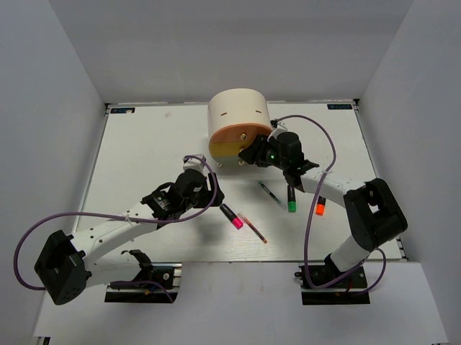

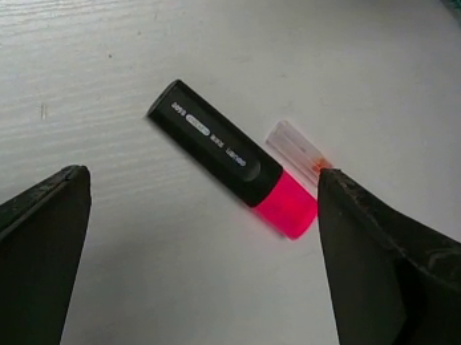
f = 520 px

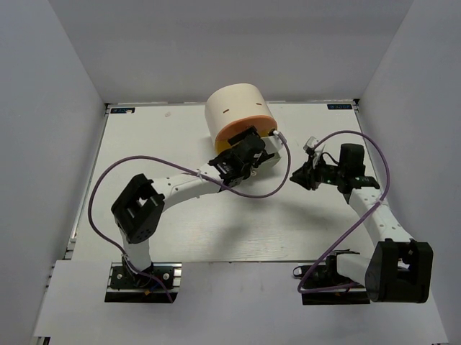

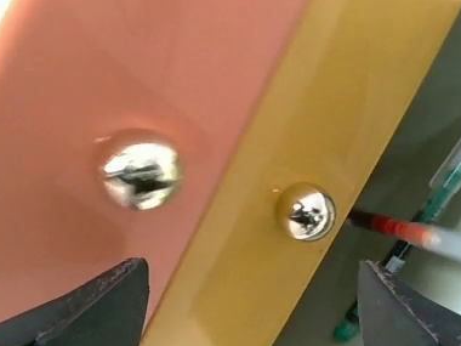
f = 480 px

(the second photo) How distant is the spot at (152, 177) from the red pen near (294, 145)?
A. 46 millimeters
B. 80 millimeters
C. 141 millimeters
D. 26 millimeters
B

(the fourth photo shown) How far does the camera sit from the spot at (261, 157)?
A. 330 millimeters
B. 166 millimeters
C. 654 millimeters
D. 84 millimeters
B

